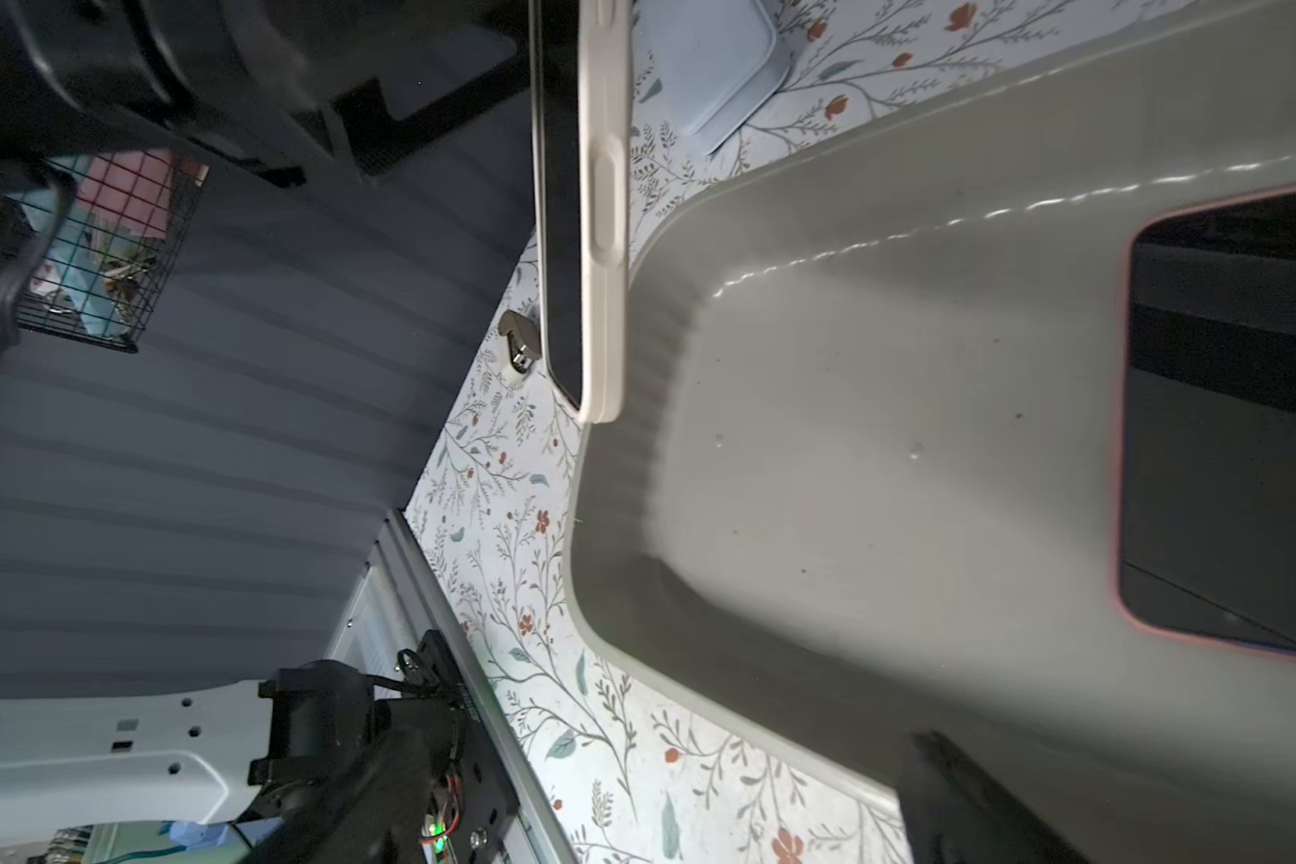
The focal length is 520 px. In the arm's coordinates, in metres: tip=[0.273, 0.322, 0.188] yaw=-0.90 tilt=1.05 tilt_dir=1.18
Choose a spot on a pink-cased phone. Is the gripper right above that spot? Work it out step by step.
Pink-cased phone: at (1280, 419)
Going straight down, the gripper lands at: (943, 724)
Offset right in the picture ≈ 0.122 m
Offset up in the picture ≈ 0.090 m
Picture right, in the arm's axes = (cos(yaw), sin(yaw)) = (cos(-0.90), sin(-0.90)) = (0.622, -0.783)
Picture up, in the arm's axes = (-sin(yaw), cos(yaw)) = (0.783, 0.622)
Move = offset right × picture right + offset up × picture up = 0.122 × (0.622, -0.783) + 0.090 × (0.783, 0.622) = (0.146, -0.040) m
Goal = tip + move = (0.273, 0.322) + (0.146, -0.040) = (0.419, 0.282) m
Distance to move = √(0.146² + (-0.040)²) = 0.151 m
Lined up (within 0.02 m)? 0.151 ≥ 0.02, so no
